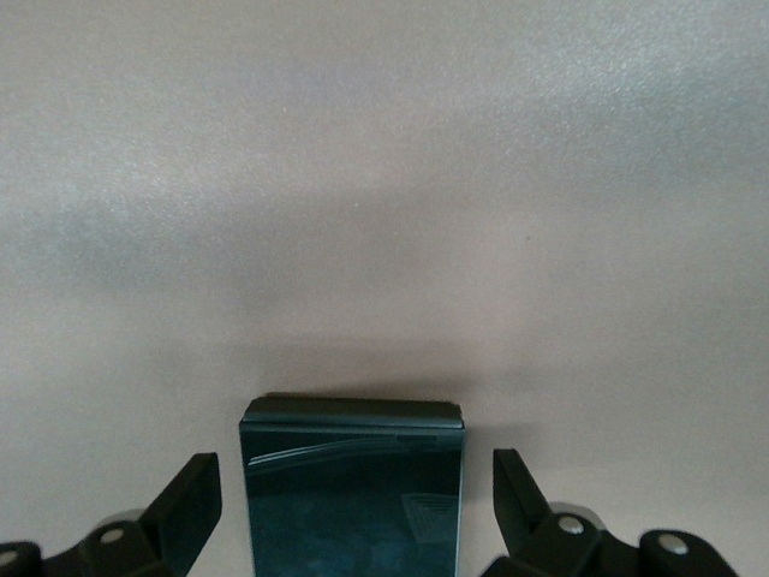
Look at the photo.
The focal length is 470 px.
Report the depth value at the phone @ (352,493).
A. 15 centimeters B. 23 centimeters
A.
